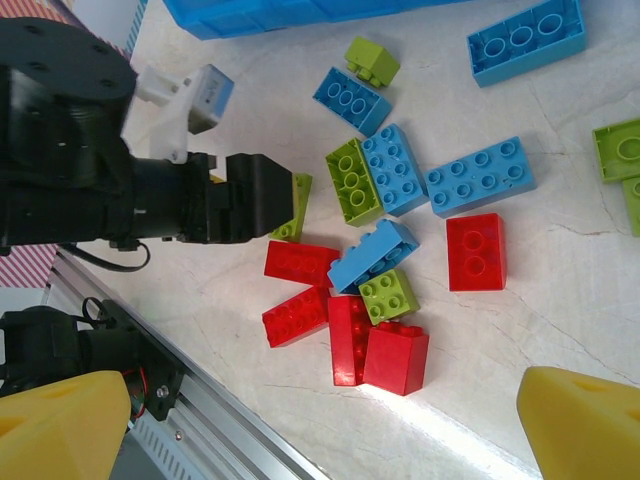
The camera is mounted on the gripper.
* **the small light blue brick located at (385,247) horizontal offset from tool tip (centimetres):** 5 to the right
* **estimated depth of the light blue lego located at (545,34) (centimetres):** 24
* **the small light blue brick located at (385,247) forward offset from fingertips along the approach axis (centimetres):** 18
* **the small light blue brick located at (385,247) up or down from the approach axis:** down
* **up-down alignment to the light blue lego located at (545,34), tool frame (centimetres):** 8 up
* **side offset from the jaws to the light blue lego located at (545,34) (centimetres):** 14 to the right
